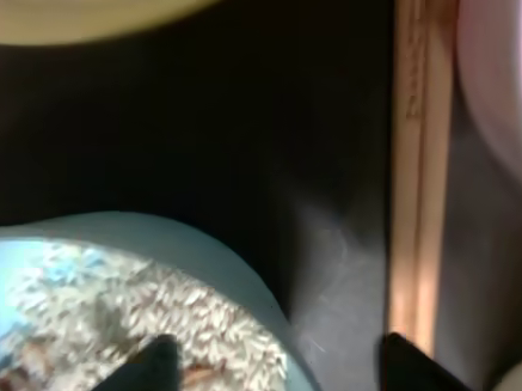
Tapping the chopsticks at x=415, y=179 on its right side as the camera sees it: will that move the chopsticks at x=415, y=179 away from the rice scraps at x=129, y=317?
No.
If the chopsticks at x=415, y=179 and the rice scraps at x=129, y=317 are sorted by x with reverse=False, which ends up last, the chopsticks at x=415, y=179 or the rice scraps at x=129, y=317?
The chopsticks.
